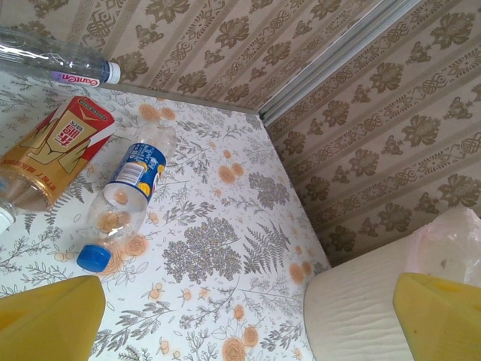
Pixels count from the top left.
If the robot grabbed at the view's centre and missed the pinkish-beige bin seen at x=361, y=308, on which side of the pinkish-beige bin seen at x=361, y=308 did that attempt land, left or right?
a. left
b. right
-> a
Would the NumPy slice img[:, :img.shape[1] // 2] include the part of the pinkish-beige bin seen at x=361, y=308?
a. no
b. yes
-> a
